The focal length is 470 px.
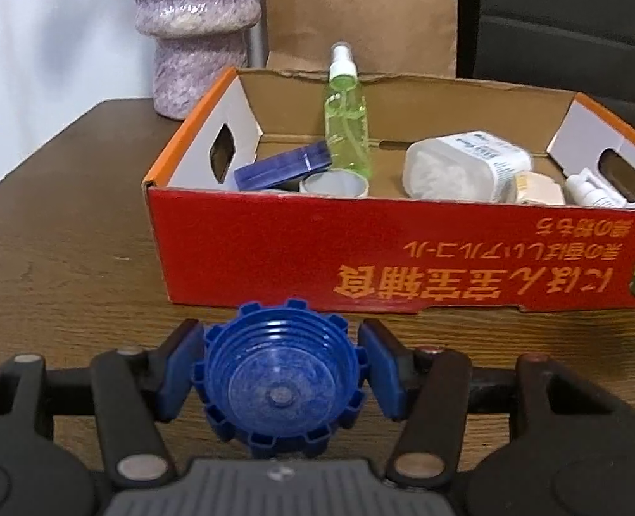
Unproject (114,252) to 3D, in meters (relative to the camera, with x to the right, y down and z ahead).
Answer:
(-0.127, -0.002, 0.278)

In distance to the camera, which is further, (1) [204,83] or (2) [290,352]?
(1) [204,83]

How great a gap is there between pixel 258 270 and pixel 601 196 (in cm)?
25.5

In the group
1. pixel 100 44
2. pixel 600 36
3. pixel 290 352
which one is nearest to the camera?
pixel 290 352

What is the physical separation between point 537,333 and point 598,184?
169 mm

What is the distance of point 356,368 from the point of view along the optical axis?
13.5 cm

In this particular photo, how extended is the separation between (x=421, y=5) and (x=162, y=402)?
45.4cm

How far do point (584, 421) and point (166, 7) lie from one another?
1.482 ft

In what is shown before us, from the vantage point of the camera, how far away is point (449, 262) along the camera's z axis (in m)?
0.219

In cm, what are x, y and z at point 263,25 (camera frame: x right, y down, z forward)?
(-6.0, -26.7, 49.5)

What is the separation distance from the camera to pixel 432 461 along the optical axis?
0.065 metres

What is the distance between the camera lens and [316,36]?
1.502ft

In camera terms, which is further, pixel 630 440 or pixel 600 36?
pixel 600 36

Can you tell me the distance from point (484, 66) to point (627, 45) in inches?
6.77

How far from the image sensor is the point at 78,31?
51.4cm

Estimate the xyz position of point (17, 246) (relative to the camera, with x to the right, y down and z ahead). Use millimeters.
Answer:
(-204, -4, 276)

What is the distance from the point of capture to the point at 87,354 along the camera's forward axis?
0.685 ft

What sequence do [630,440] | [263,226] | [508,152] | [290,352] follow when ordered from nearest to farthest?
[630,440]
[290,352]
[263,226]
[508,152]

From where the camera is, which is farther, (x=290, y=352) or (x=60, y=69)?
(x=60, y=69)

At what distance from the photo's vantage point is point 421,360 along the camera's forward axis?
0.112 metres

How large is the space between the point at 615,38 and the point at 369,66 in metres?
0.273

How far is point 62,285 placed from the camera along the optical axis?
0.815 feet

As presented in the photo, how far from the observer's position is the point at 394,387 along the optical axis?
10.9 cm
